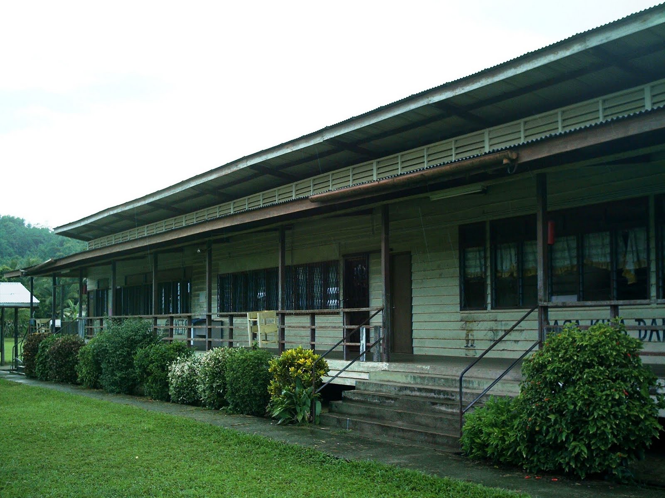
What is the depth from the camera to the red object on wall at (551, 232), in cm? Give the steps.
Opposite edges: (550, 220), (550, 245)
Actual size across the line of sight ≈ 35.6 cm
Size in pixels = 245 - 220 = 25 px
Focal length ≈ 680 px
Distance = focal length · actual size / size in pixels = 680 · 35.6 / 25 = 968.3 cm
